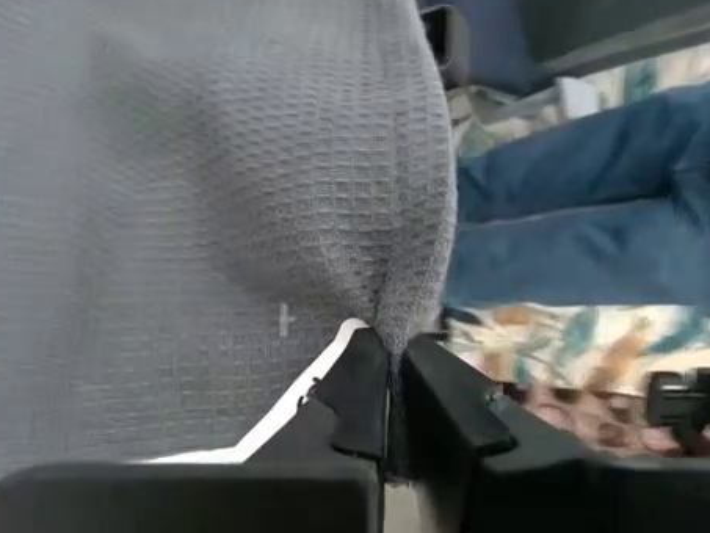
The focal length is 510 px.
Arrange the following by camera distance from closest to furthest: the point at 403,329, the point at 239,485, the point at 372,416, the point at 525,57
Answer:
the point at 239,485
the point at 372,416
the point at 403,329
the point at 525,57

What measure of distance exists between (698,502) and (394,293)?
77 millimetres

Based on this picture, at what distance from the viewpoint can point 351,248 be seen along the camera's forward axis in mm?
112

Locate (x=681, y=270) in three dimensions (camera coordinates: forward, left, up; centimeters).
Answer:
(59.1, -37.3, -0.5)

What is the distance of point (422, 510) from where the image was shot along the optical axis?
0.080 metres

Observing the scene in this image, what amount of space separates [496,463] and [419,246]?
0.059m

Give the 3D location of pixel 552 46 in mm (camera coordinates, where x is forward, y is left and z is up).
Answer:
(1421, -547, 611)

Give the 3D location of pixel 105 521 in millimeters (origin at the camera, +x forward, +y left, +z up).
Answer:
(35, 18, -18)

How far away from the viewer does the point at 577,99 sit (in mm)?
1200

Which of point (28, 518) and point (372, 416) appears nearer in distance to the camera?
point (28, 518)

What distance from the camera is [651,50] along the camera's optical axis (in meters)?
1.330

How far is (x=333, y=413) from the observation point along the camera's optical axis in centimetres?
6.7

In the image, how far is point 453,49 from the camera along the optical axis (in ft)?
0.988

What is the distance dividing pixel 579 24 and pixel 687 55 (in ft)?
0.968

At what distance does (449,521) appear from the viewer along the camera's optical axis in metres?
0.067

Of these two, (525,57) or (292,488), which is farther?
(525,57)

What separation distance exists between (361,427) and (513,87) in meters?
1.445

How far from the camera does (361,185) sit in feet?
0.364

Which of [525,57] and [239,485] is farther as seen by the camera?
[525,57]

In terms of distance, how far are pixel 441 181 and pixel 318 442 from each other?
0.217 ft

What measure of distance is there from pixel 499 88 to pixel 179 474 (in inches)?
56.16

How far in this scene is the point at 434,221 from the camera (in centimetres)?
10.8

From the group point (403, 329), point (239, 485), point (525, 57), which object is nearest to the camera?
point (239, 485)
